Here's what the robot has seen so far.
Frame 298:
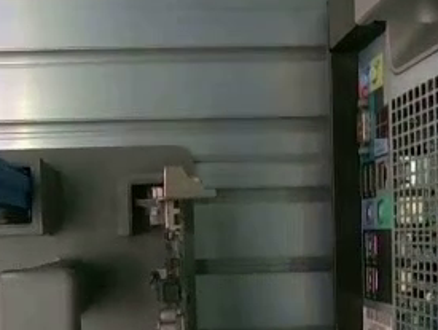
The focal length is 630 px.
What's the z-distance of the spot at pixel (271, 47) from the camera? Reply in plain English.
37.0 centimetres.
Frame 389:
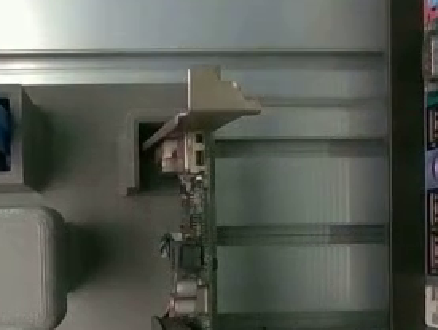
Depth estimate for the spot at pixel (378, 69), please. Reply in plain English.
30.3 centimetres or so.
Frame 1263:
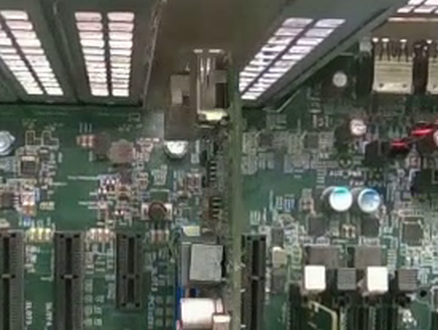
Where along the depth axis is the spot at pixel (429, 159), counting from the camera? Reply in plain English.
It's about 22.8 centimetres away.
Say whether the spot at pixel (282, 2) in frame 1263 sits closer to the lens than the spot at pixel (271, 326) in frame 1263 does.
Yes.
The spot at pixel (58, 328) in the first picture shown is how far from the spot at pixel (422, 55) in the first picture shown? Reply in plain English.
The distance is about 19.2 centimetres.
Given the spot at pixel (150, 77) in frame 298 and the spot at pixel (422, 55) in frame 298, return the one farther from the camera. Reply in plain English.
That's the spot at pixel (150, 77) in frame 298.
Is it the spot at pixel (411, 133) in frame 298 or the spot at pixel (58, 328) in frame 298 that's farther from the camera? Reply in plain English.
The farther one is the spot at pixel (411, 133) in frame 298.
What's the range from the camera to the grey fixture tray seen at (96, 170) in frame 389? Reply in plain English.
That's 27.7 centimetres.
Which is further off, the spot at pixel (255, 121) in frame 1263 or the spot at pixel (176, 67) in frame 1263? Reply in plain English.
Looks like the spot at pixel (255, 121) in frame 1263.
